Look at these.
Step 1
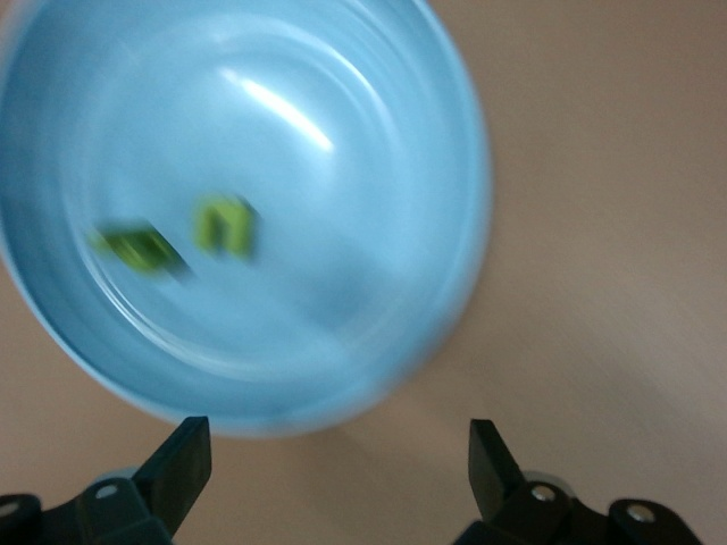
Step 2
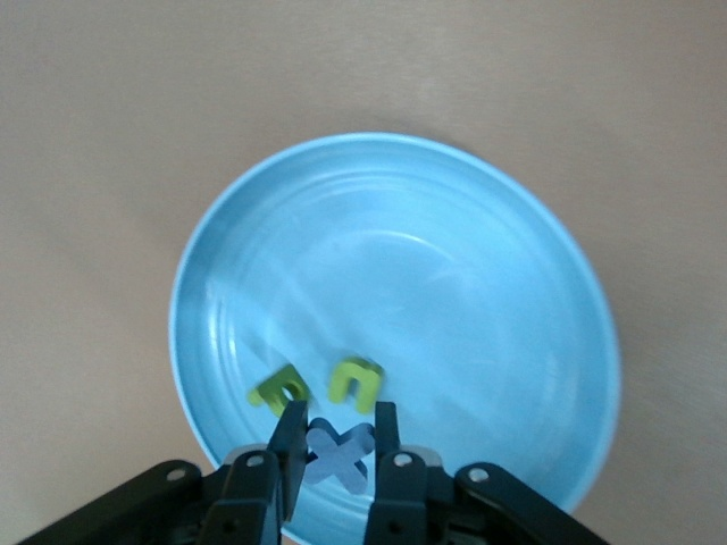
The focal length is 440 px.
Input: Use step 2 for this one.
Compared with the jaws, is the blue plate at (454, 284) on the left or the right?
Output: right
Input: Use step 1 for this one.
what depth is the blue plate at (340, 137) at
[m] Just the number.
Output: 0.179
